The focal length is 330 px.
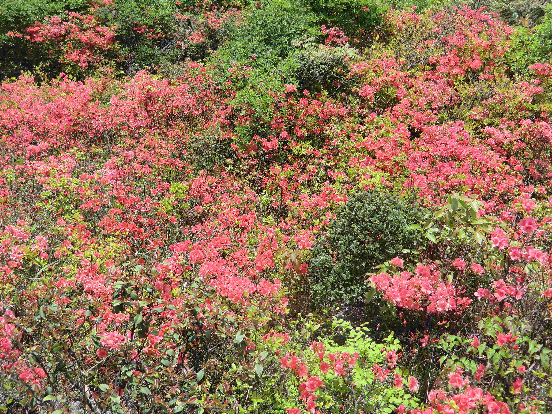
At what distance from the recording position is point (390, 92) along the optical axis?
7.02 meters

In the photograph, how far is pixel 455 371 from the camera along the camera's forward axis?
101 inches

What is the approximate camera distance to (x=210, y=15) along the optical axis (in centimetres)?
1207

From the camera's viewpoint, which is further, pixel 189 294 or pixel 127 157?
pixel 127 157

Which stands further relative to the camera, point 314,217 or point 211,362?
point 314,217

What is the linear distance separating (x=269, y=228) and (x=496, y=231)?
2608mm

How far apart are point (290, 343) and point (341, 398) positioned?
2.35 ft

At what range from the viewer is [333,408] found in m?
2.60

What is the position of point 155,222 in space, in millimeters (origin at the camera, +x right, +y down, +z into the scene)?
(-1765, 226, 4779)

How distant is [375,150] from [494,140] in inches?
81.5

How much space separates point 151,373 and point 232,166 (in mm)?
4701

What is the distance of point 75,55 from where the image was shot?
36.4ft

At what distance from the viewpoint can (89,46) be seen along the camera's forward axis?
11.5 meters

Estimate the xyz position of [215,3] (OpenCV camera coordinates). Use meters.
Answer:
(-2.54, -8.56, 13.66)

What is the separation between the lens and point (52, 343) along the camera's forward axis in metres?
2.16

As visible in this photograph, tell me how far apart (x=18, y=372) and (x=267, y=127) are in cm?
532

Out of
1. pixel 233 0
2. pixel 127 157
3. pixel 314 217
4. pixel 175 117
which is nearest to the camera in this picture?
pixel 314 217

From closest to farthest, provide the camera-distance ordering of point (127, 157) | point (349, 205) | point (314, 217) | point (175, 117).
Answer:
point (349, 205) → point (314, 217) → point (127, 157) → point (175, 117)

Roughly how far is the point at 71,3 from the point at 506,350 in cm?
1548

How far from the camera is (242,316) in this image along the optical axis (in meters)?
2.98

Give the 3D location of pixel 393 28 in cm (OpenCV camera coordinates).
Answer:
(348, -532, 971)

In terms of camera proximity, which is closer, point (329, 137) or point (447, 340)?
point (447, 340)

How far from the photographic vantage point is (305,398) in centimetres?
229
